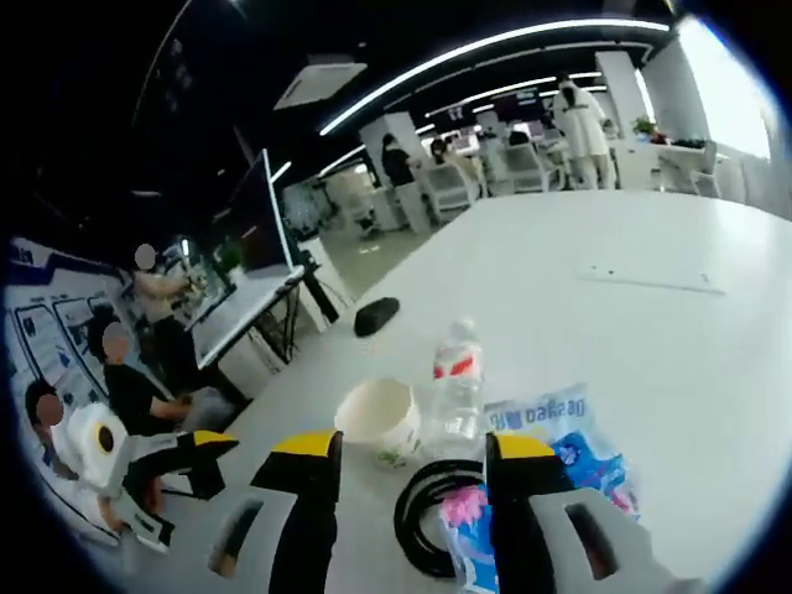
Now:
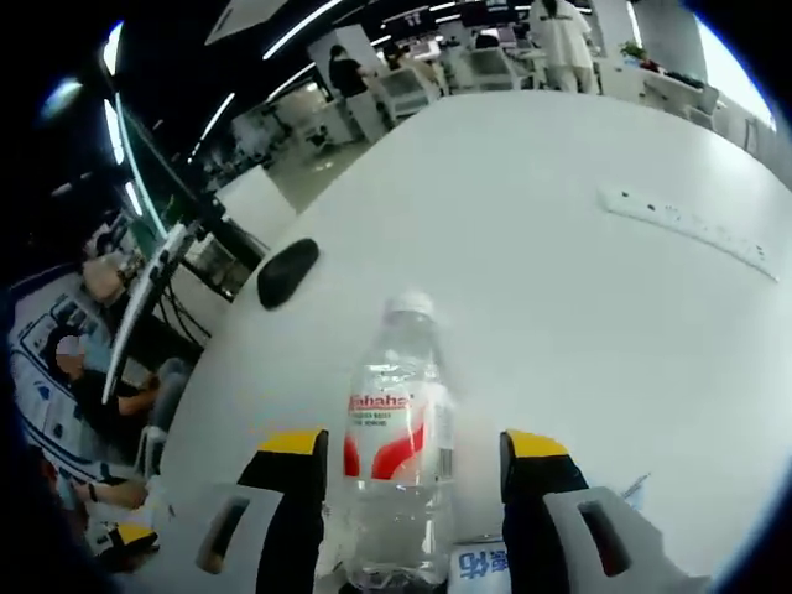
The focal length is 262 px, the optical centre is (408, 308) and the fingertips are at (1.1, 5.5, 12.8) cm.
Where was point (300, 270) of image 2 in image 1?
[386, 314]
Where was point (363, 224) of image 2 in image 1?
[430, 291]
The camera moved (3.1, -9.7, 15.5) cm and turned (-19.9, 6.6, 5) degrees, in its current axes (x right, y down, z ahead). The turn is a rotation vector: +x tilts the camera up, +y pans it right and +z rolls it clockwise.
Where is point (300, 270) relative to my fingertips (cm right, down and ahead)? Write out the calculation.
Match in image 1: (386, 314)
Lens distortion: too large to triangulate
Estimated depth: about 28.5 cm
Right of the camera: about -12.7 cm
Down from the camera: about -4.4 cm
Offset = (right, down, depth) - fingertips = (-12.7, -4.4, 28.5) - (1.1, 5.5, 12.8) = (-13.8, -9.9, 15.7) cm
Would closing now pinch that exact spot? no
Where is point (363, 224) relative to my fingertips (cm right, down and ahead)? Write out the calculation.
Match in image 1: (430, 291)
Lens distortion: too large to triangulate
Estimated depth: about 31.4 cm
Right of the camera: about -5.7 cm
Down from the camera: about -10.6 cm
Offset = (right, down, depth) - fingertips = (-5.7, -10.6, 31.4) - (1.1, 5.5, 12.8) = (-6.8, -16.1, 18.6) cm
Would closing now pinch that exact spot? no
